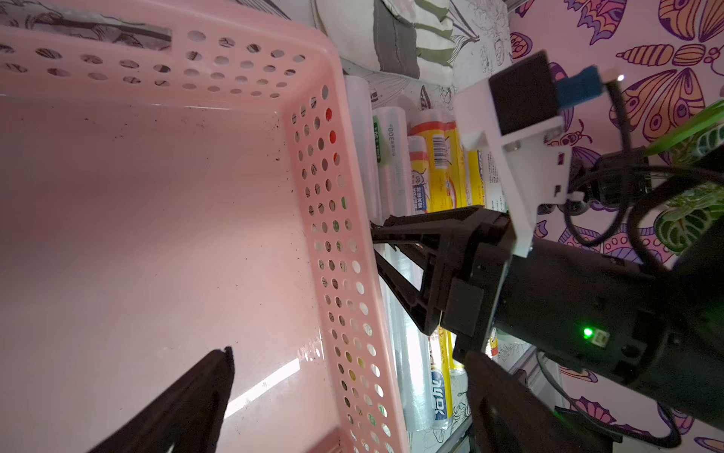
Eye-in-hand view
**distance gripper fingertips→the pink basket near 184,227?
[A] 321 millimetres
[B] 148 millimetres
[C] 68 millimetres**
[B]

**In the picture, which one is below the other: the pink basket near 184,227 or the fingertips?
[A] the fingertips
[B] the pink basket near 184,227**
[A]

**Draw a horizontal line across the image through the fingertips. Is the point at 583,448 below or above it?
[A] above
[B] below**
[B]

